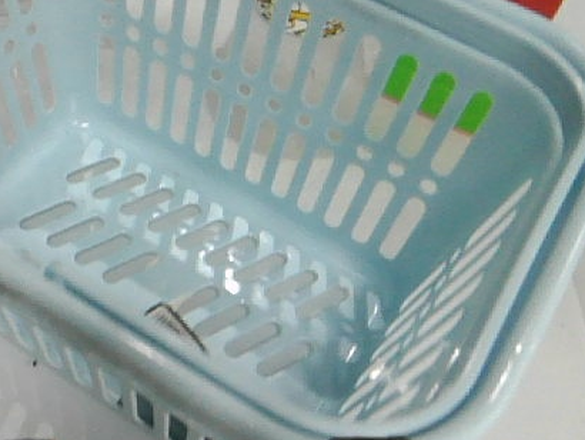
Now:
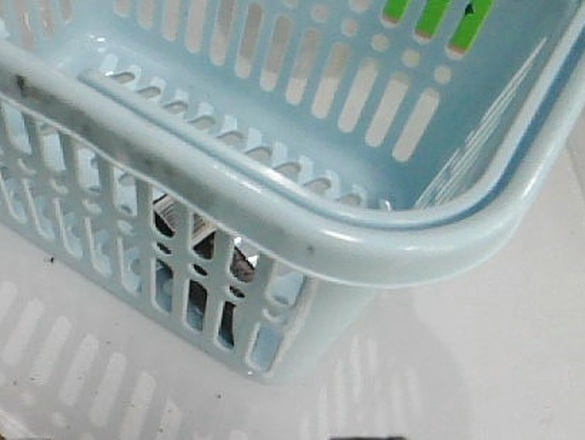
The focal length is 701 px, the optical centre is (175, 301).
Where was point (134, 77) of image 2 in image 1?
[119, 164]
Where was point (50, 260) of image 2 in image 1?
[33, 363]
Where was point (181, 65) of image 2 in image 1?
[168, 150]
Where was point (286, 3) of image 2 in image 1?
[269, 107]
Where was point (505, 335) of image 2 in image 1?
[492, 437]
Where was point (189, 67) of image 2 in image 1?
[175, 153]
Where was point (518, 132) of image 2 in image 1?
[492, 322]
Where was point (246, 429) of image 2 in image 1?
out of view
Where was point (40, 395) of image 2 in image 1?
out of view
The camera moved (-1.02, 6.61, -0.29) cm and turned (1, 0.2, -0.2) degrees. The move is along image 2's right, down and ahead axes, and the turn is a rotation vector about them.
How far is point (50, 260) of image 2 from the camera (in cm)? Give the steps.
Same point in image 1: (33, 363)
Lens distortion: small
Without the rotation = (33, 363) rotated by (-1, -0.2, 0.2) degrees = (30, 375)
Parallax in y = 375 - 260 = 115 px
Pixels from centre = 375 - 301 = 74 px
Depth = (focal length * move down - pixels from centre * move ahead) / parallax = (701 * 6.61 - 74 * (-0.29)) / 115 = (4633.61 - (-21.46)) / 115 = 4655.07 / 115 = 40.5 cm
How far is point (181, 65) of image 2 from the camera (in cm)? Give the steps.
Same point in image 1: (168, 150)
Lens distortion: small
Without the rotation = (168, 150) rotated by (-1, -0.2, 0.2) degrees = (166, 163)
Parallax in y = 163 - 65 = 98 px
Pixels from centre = 163 - 301 = -138 px
Depth = (focal length * move down - pixels from centre * move ahead) / parallax = (701 * 6.61 - (-138) * (-0.29)) / 98 = (4633.61 - 40.02) / 98 = 4593.59 / 98 = 46.9 cm
